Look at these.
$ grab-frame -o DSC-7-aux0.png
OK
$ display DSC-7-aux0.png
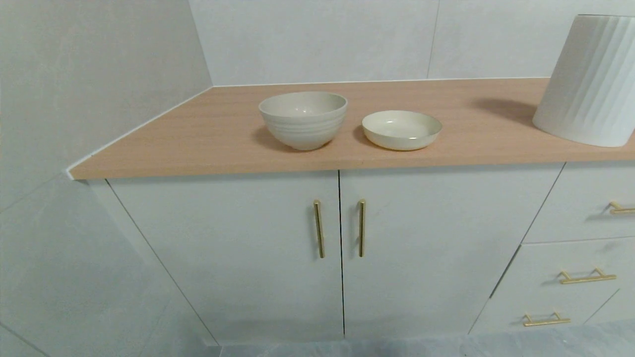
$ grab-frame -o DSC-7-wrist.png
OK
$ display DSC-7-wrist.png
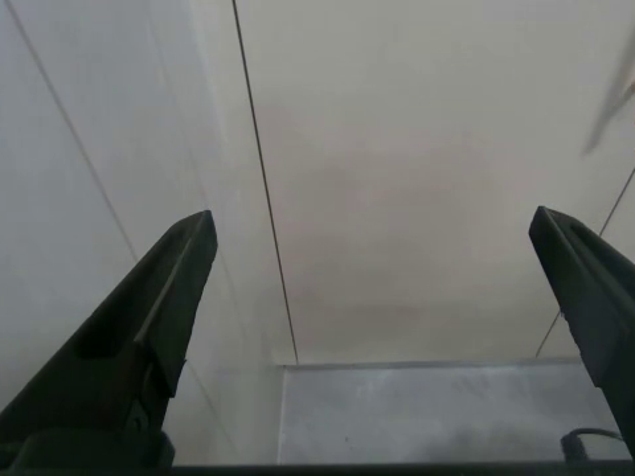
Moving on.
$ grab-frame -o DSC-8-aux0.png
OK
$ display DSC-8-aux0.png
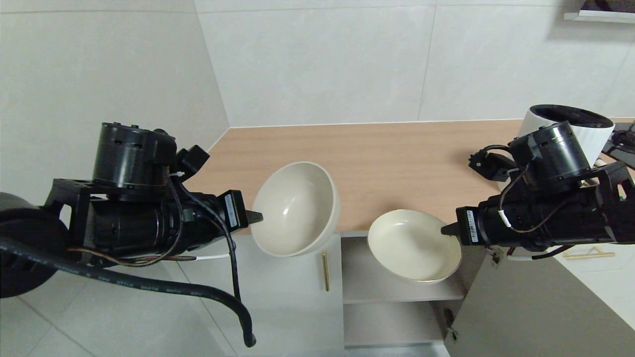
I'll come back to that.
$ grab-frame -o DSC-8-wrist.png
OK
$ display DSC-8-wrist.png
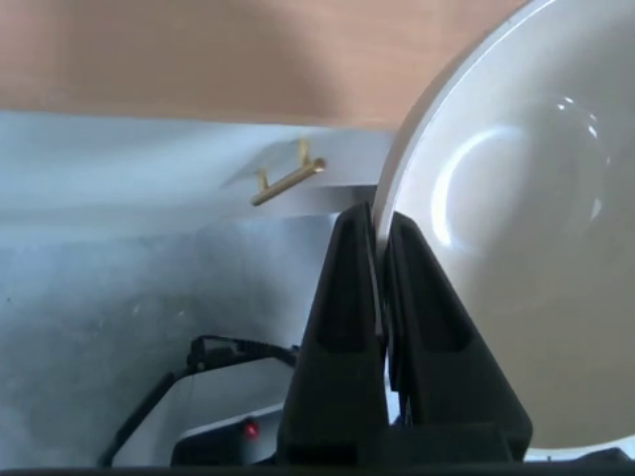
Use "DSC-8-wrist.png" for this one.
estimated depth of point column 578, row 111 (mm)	151
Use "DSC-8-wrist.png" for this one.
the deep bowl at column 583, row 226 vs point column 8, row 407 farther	point column 8, row 407
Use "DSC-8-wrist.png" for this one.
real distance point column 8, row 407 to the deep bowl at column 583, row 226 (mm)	956
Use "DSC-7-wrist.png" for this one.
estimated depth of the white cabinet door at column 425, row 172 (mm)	448
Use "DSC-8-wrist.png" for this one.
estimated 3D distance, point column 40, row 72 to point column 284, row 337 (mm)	908
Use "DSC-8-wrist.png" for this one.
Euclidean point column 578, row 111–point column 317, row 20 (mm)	146
